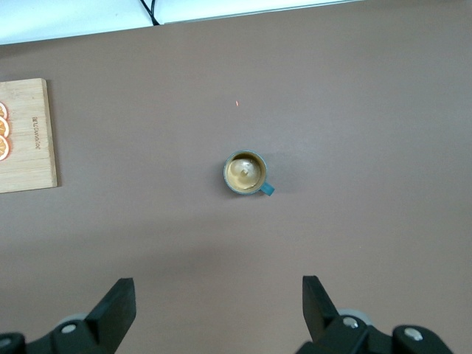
How wide is the cup from the gripper's point of view in cm?
9.0
Find the distance between the cup and the camera. Report lengths in cm.
62.6
the depth at the board in cm?
61.7
